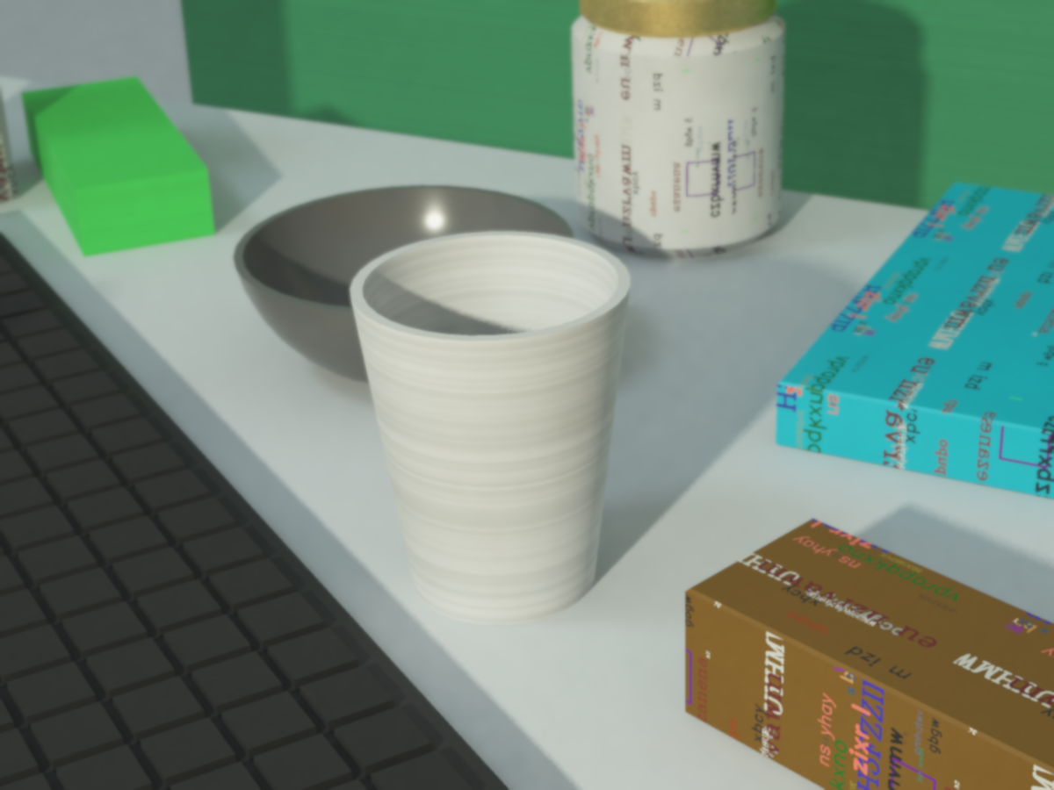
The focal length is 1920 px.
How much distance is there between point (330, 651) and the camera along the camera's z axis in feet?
1.479

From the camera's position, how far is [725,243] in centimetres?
70.0

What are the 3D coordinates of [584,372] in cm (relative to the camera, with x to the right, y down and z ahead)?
(1.4, -0.5, 45.8)

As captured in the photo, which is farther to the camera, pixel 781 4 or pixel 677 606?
pixel 781 4

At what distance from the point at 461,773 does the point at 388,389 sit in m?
0.100

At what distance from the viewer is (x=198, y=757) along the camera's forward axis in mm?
416

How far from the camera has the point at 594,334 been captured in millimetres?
455

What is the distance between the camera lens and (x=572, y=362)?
0.454 metres

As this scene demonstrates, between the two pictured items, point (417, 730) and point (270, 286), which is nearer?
point (417, 730)

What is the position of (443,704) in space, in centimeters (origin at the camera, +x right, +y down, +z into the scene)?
(-2.0, 7.4, 45.9)

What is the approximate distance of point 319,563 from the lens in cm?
51.9

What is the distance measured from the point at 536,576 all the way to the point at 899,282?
0.203 metres

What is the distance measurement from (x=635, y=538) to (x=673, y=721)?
0.278 ft

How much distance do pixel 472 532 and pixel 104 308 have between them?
256 mm

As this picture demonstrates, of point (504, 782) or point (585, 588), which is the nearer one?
point (504, 782)

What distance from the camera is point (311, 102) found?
1095 millimetres

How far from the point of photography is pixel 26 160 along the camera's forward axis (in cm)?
83.1
